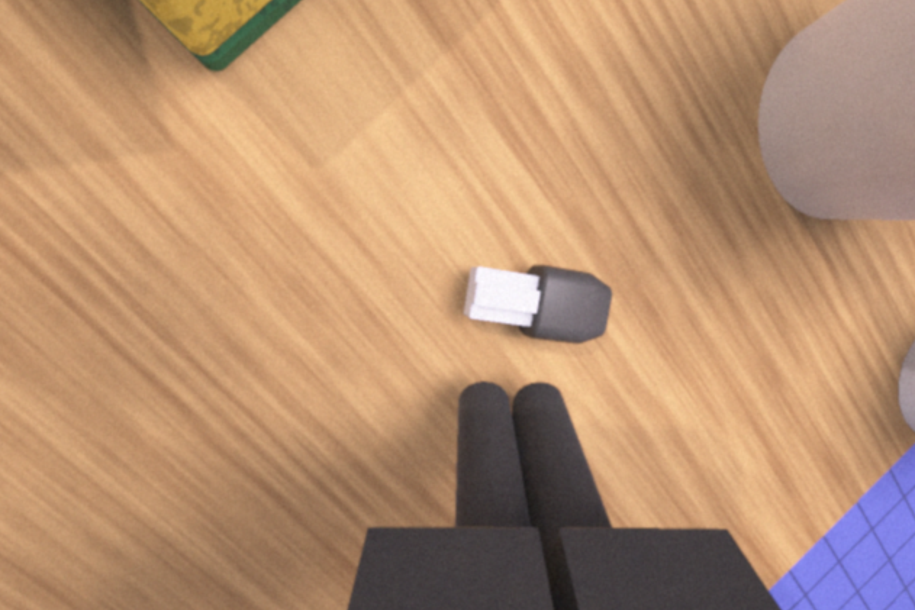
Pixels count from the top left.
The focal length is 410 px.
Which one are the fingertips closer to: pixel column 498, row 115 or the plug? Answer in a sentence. Measured against pixel column 498, row 115 and the plug, the gripper tips sit closer to the plug.
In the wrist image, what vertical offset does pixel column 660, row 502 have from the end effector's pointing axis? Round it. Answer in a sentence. In the tool frame, pixel column 660, row 502's up/down displacement from the approach line is 4 centimeters down.
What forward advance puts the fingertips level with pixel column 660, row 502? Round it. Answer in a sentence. Looking down the gripper's axis, the fingertips are behind pixel column 660, row 502 by 1 centimeter.
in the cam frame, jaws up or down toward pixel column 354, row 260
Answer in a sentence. In the wrist camera image, pointing straight at pixel column 354, row 260 requires the gripper to move up.
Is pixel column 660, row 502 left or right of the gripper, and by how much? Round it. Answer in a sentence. To line the gripper up with pixel column 660, row 502, it needs to move 5 centimeters to the right.
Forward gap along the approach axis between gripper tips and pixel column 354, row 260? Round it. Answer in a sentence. The approach depth from the fingertips to pixel column 354, row 260 is about 1 centimeter.
